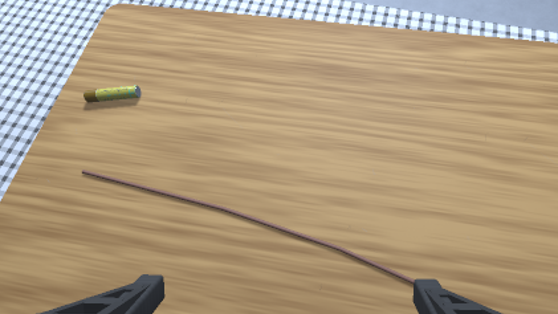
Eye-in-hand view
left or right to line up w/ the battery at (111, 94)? left
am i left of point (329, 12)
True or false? true
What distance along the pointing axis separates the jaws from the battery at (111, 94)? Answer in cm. 17.1 cm
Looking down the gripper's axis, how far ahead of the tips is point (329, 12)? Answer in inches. 8.9 in
